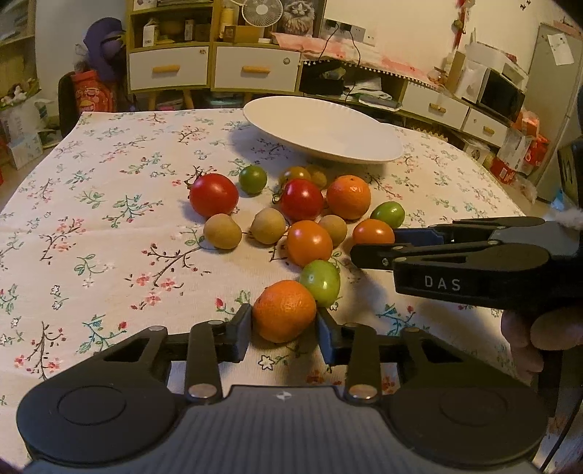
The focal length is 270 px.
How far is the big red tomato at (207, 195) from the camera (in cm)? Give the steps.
Actual size ≈ 4.0 cm
Edges: (189, 199), (237, 190)
Apparent size = √((237 − 189)² + (199 − 190)²) = 49 px
Depth = focal length × actual size / apparent size = 270 × 4.0 / 49 = 22.0 cm
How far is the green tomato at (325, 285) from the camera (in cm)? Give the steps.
Actual size ≈ 2.8 cm
Edges: (309, 263), (336, 299)
Apparent size = √((336 − 309)² + (299 − 263)²) = 45 px
Depth = focal length × actual size / apparent size = 270 × 2.8 / 45 = 16.8 cm
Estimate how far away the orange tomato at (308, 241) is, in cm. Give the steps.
Actual size ≈ 3.2 cm
Edges: (286, 248), (329, 236)
Apparent size = √((329 − 286)² + (248 − 236)²) = 45 px
Depth = focal length × actual size / apparent size = 270 × 3.2 / 45 = 19.2 cm
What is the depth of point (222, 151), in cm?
29.5
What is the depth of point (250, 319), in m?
0.14
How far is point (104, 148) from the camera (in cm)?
28.7
